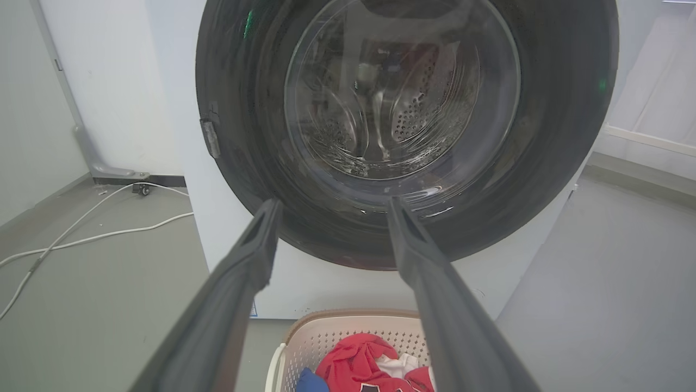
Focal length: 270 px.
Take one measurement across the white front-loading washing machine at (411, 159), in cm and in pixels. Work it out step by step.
True span ≈ 54.1 cm
Opposite edges: (181, 159), (585, 159)
Span in the image = 585 - 181 = 404 px
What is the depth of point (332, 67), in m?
0.346
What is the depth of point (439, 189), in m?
0.419
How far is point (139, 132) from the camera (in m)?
0.952
